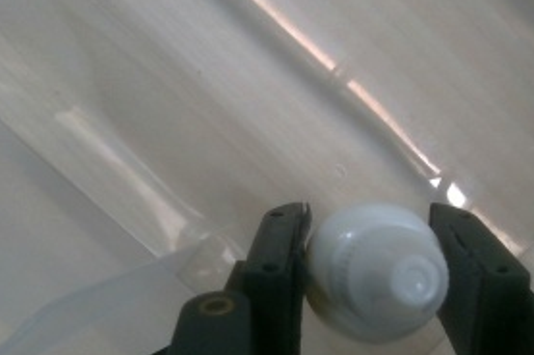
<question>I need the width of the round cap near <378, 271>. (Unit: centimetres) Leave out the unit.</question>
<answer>2.8</answer>
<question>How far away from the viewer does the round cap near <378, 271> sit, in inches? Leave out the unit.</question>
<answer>2.9</answer>
